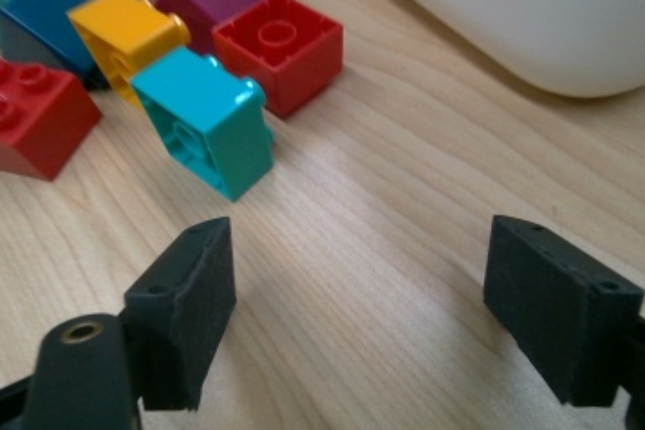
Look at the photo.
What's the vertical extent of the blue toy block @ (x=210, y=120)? about 3.1 centimeters
